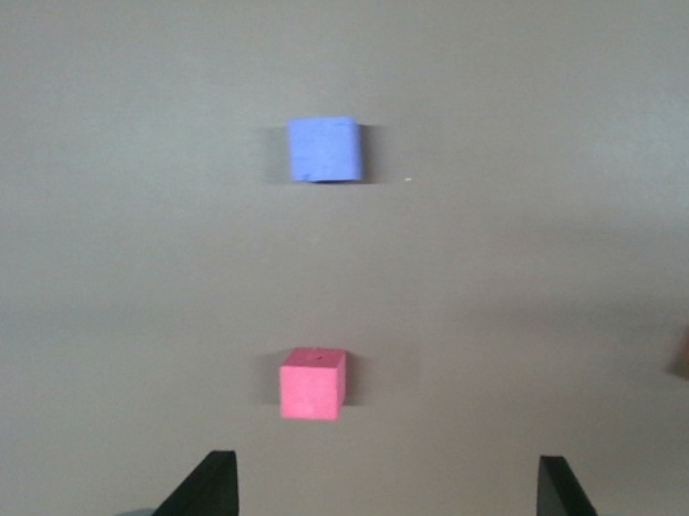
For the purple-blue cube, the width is 67 mm.
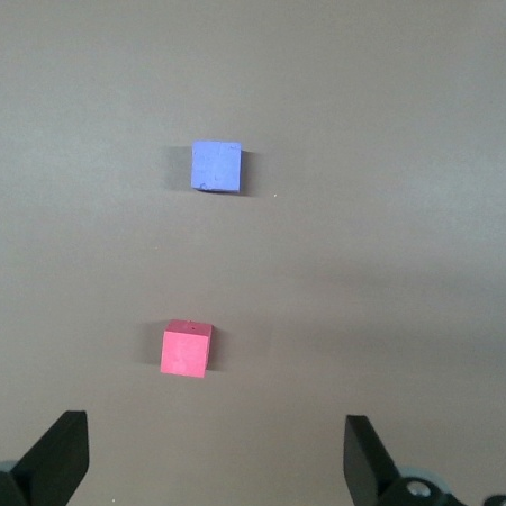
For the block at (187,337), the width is 60 mm.
